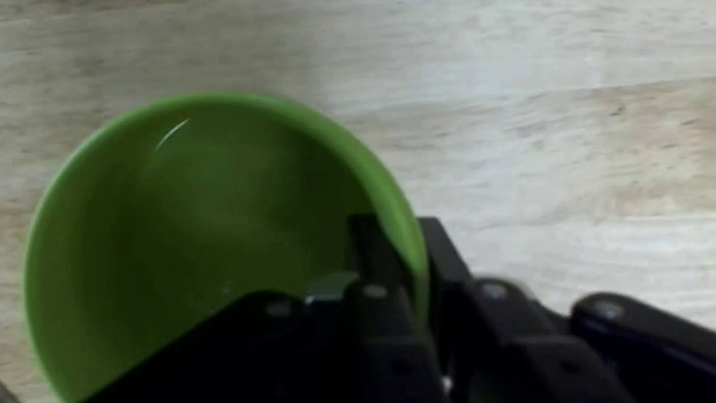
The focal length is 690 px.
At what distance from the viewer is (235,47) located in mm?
267

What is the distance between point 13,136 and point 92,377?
15.1 centimetres

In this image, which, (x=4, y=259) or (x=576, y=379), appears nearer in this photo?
(x=576, y=379)

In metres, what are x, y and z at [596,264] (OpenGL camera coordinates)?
(0.093, -0.025, -0.288)

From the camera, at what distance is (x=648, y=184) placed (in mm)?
284

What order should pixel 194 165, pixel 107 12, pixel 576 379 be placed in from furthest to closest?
pixel 107 12
pixel 194 165
pixel 576 379

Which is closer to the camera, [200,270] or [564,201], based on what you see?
[200,270]

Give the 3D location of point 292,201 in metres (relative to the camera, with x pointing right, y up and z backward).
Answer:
(-0.021, 0.000, -0.220)

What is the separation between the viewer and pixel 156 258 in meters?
0.21

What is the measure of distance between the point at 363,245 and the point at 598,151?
160 mm

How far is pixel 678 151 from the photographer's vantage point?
0.28 m

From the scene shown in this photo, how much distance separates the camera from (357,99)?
27.3 cm

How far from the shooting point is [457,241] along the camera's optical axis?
0.932 feet

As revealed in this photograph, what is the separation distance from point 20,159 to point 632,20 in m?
0.24

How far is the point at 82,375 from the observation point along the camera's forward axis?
15.4 centimetres

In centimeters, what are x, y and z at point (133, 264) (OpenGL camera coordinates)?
(-6.7, -1.9, -20.1)

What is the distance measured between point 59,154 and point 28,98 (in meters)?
0.03

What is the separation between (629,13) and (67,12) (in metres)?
0.22

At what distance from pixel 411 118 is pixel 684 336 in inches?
6.57

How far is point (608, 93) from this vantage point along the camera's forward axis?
0.28m

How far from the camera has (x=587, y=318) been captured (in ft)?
0.41

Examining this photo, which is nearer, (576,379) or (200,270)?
(576,379)

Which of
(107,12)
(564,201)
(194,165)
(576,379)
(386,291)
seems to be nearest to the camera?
(576,379)
